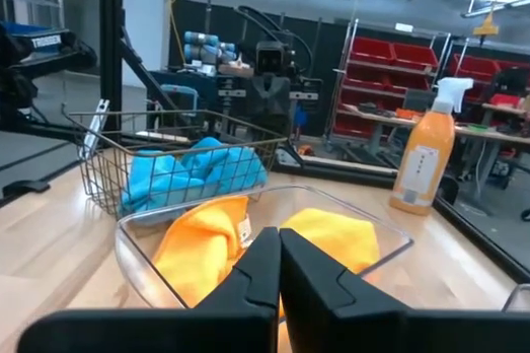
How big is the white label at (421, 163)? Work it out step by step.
Actual size ≈ 8.1 cm
Edges: (415, 191), (425, 148)
Apparent size = √((425 - 415)² + (191 - 148)²) = 44 px
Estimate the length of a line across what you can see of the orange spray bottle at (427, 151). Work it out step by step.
Actual size ≈ 24.6 cm
Edges: (408, 211), (452, 78)
Apparent size = √((452 - 408)² + (211 - 78)²) = 140 px
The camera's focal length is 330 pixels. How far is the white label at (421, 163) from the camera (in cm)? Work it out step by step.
Distance = focal length · actual size / apparent size = 330 · 8.1 / 44 = 60.8 cm
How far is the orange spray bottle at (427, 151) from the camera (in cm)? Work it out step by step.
Distance = focal length · actual size / apparent size = 330 · 24.6 / 140 = 58.0 cm
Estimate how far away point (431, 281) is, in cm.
42.6
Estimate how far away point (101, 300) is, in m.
0.31
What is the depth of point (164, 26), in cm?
382.2
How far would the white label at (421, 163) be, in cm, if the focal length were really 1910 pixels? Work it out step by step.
Distance = focal length · actual size / apparent size = 1910 · 8.1 / 44 = 351.6 cm
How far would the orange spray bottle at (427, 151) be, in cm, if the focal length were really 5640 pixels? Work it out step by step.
Distance = focal length · actual size / apparent size = 5640 · 24.6 / 140 = 991.0 cm
